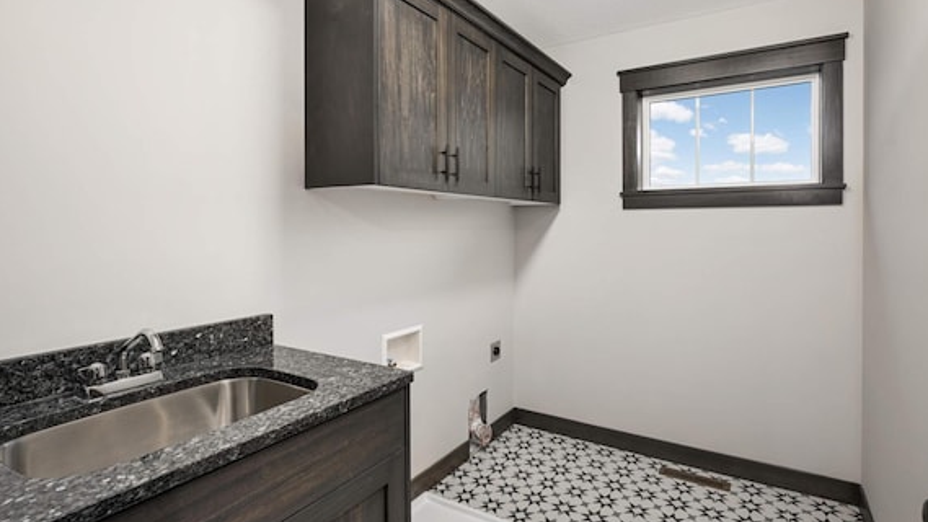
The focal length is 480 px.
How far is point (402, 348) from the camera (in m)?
2.326
